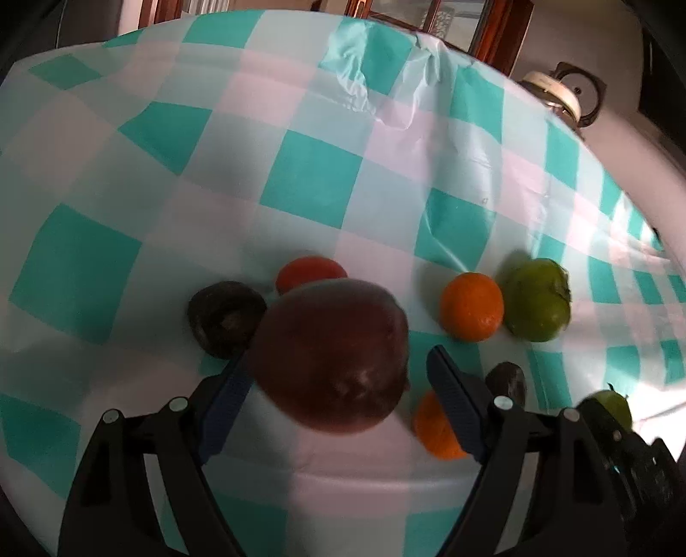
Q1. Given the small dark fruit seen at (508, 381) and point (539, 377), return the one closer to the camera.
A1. the small dark fruit seen at (508, 381)

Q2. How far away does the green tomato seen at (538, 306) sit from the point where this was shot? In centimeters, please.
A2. around 14.6 cm

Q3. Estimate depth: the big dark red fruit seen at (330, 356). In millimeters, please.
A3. around 71 mm

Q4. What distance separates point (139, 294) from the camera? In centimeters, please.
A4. around 9.2 cm

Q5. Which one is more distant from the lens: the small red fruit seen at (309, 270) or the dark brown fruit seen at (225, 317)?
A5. the small red fruit

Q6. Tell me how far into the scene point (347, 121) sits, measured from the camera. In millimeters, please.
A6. around 158 mm

